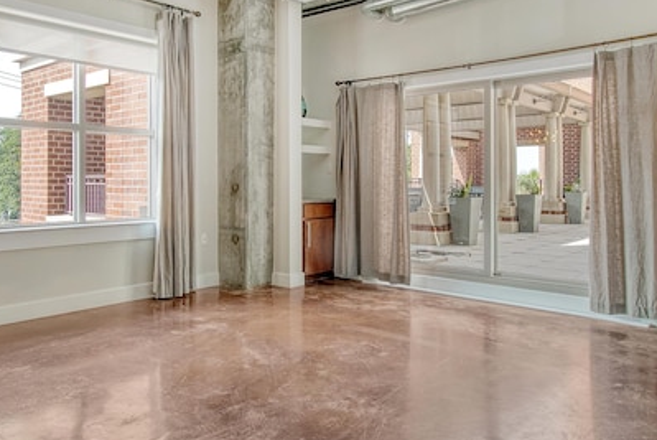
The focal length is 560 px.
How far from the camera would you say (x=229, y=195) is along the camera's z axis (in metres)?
5.85

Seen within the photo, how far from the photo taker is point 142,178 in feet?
17.8

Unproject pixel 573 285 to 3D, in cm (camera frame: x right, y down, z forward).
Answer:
(216, 57, 520)

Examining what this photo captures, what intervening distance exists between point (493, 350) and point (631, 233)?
1596 millimetres

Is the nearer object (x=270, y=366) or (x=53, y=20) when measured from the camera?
(x=270, y=366)

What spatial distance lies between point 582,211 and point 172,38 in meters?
4.97

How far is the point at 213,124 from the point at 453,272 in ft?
9.85

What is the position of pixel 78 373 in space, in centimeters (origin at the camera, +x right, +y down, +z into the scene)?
(-151, 92, 329)

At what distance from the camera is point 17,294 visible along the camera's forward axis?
14.4 feet

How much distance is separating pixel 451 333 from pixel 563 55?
8.66 ft

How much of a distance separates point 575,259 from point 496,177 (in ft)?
5.28

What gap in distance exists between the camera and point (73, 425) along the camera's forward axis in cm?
259

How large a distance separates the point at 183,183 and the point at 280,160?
1.16 meters

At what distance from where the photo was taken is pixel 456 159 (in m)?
6.16

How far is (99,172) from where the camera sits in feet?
16.8

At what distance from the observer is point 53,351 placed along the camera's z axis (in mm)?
3659

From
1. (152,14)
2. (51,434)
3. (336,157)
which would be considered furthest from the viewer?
(336,157)

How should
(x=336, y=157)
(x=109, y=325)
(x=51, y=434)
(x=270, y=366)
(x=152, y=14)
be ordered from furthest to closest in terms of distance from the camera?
1. (x=336, y=157)
2. (x=152, y=14)
3. (x=109, y=325)
4. (x=270, y=366)
5. (x=51, y=434)

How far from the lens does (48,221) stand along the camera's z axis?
4747 mm

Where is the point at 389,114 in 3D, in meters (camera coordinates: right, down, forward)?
(0.65, -1.16, 6.08)

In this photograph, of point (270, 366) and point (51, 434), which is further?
point (270, 366)

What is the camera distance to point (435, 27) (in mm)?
5838

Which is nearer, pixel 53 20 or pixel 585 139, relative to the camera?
pixel 53 20
